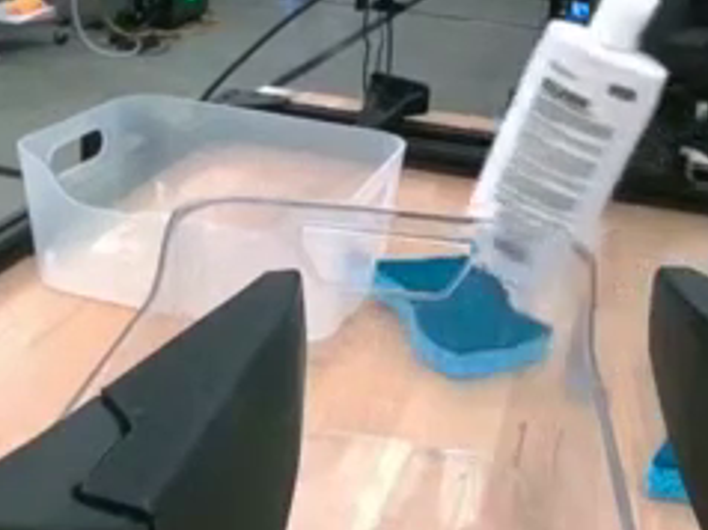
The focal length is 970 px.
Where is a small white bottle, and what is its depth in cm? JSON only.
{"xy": [596, 78], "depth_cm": 47.7}
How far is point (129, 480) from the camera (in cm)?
6.1
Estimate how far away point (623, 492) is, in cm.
40.2
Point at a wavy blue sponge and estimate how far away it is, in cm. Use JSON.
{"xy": [477, 340], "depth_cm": 50.1}
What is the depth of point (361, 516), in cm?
37.7
